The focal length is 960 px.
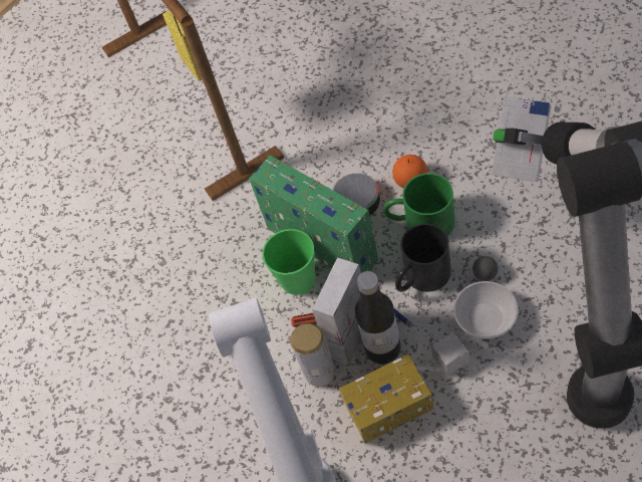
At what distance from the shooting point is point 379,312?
1442 mm

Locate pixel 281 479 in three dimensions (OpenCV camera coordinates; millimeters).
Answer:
(-44, 266, 1068)

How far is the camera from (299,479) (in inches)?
41.69

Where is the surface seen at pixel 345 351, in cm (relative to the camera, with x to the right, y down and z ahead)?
(4.0, 17.8, 154.1)

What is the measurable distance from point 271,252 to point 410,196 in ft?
0.869

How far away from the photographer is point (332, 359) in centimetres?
155.2

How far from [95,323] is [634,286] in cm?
92.6

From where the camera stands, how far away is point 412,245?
5.358 feet

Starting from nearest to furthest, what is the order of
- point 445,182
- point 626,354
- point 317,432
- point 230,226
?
1. point 626,354
2. point 317,432
3. point 445,182
4. point 230,226

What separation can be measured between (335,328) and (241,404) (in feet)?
0.754

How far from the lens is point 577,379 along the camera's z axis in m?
1.473

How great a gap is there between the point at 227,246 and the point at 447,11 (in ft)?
2.226

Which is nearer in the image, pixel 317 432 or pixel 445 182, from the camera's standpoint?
pixel 317 432

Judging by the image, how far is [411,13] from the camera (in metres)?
1.969

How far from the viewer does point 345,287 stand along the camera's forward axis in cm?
145.2

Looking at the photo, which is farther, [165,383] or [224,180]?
[224,180]

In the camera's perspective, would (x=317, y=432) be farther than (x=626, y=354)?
Yes

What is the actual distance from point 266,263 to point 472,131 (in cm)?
48.8

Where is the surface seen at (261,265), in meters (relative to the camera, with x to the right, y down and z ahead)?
(-0.106, 0.044, 1.709)

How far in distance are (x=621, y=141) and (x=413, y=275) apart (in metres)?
0.492

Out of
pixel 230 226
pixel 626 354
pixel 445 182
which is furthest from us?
pixel 230 226

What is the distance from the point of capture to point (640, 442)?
1.443 meters

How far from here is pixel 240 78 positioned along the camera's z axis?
1.948 m
